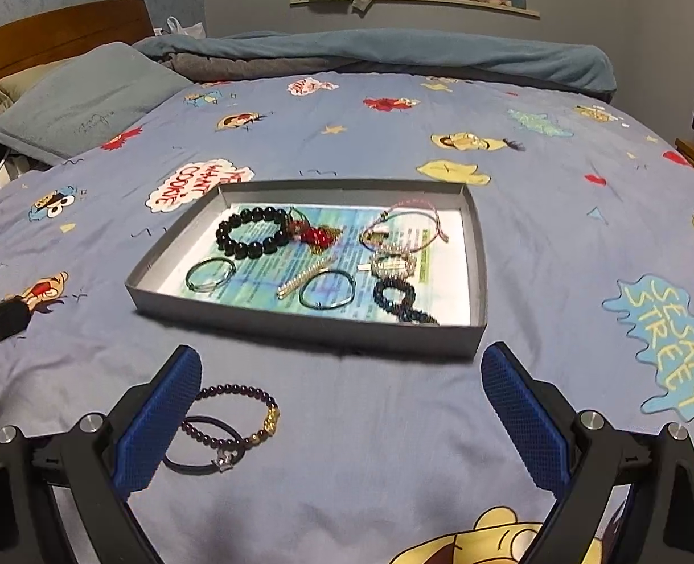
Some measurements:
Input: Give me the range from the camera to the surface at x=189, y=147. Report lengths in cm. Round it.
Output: approximately 60 cm
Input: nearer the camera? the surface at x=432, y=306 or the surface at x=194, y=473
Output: the surface at x=194, y=473
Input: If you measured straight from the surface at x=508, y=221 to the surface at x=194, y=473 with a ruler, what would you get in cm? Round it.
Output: approximately 36 cm
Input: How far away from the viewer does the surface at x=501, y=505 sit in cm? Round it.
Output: approximately 15 cm
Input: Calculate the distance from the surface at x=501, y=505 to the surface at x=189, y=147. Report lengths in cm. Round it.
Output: approximately 71 cm
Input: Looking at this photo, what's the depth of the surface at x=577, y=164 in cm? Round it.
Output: approximately 45 cm
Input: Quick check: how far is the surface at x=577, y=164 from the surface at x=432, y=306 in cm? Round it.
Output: approximately 41 cm
